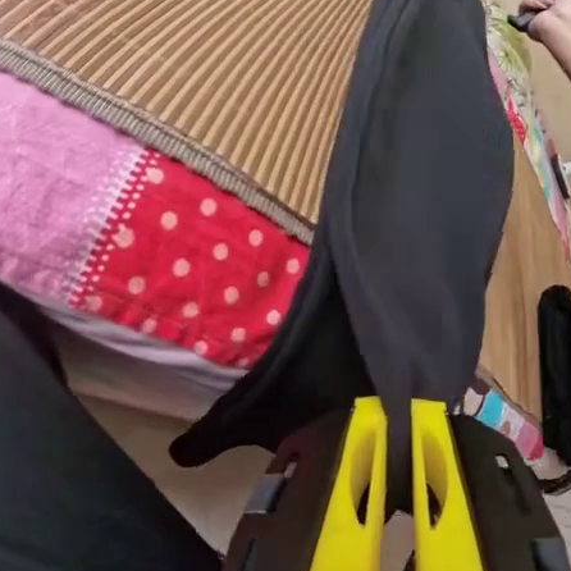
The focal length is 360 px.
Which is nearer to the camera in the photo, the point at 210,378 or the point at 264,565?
the point at 264,565

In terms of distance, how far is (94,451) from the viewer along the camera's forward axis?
0.170 meters

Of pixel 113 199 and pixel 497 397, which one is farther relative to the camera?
pixel 497 397

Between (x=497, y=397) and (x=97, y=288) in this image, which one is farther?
(x=497, y=397)

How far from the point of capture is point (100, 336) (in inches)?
7.73

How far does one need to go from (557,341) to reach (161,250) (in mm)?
761

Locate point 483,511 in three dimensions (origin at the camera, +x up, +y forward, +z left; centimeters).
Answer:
(-4.9, 6.1, -4.3)

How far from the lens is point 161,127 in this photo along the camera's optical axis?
0.191 m

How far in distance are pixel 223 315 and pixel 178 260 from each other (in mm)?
40

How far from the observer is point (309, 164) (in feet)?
0.836

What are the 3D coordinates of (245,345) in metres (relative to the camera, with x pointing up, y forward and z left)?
(-0.034, 0.219, 0.024)

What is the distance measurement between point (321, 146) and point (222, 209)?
0.107 meters

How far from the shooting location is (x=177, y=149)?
19.3 cm

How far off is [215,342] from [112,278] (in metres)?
0.068

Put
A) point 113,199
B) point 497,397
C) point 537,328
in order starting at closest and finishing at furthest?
point 113,199
point 497,397
point 537,328

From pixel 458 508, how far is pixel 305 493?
0.123 ft

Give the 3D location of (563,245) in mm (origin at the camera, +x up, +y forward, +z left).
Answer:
(230, 1133, -1019)

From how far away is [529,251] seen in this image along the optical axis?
0.710 m

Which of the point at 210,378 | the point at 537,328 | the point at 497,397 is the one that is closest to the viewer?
the point at 210,378

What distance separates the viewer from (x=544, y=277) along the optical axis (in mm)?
784

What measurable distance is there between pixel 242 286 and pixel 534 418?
1.954 feet

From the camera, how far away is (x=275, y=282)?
8.84 inches

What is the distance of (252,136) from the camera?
0.752 ft
